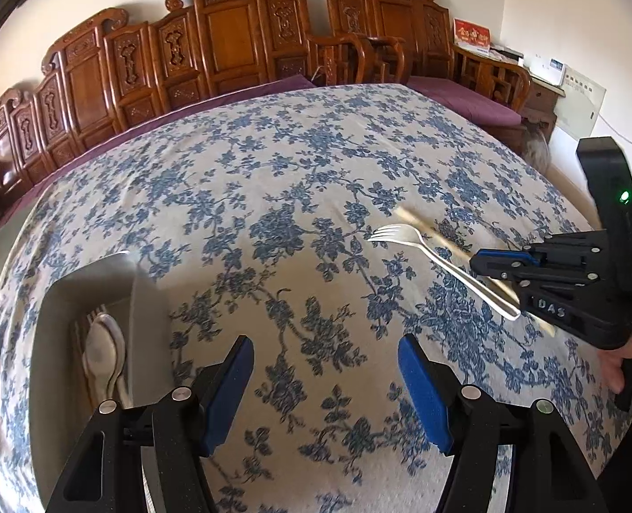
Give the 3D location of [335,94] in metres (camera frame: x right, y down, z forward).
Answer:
(0.039, -0.358, 0.524)

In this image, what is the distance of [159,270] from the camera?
227 millimetres

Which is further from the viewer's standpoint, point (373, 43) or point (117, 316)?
point (373, 43)

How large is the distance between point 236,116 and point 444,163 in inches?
15.17

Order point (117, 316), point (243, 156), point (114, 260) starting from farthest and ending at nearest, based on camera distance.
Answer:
point (243, 156) → point (117, 316) → point (114, 260)

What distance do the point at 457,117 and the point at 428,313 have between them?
471mm

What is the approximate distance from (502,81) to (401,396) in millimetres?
1404

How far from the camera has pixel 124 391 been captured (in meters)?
0.143

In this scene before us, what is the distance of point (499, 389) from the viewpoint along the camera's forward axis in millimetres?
143

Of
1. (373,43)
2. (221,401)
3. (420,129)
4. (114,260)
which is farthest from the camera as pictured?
(373,43)

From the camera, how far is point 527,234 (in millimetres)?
236

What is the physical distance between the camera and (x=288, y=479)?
12.0 cm

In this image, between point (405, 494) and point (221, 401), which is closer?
point (221, 401)

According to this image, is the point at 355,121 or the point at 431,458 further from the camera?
the point at 355,121

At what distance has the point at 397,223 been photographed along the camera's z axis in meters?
0.249

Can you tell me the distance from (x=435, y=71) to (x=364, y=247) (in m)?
1.466

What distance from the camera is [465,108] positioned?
75.0cm

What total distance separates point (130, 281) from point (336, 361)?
0.575 ft

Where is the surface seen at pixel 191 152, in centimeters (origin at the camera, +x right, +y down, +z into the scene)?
(-19.7, -16.7, 37.9)

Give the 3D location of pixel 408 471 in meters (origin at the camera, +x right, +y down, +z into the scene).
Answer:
(0.054, 0.128, 0.118)

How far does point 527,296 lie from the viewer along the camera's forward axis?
133 millimetres

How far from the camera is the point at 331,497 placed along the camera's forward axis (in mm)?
111

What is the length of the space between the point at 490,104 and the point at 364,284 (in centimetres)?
113.6
